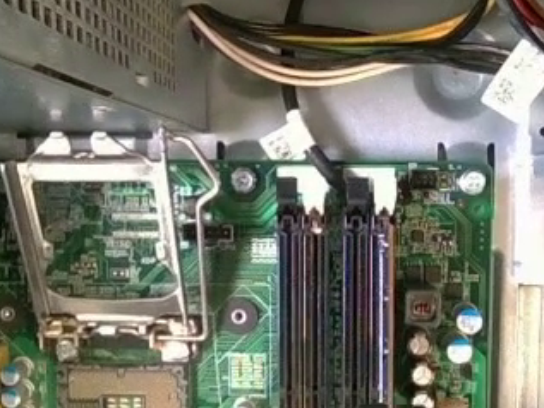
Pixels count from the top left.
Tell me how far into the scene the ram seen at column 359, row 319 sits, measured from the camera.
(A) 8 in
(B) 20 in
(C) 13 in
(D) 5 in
A
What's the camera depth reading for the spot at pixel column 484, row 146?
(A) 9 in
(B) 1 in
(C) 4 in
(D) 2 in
A
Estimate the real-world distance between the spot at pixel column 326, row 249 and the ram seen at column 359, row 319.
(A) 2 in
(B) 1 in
B
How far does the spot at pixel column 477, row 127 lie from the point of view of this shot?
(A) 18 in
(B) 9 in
B
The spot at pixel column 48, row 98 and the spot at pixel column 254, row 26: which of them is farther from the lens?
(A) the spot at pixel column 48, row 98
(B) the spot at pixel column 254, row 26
B
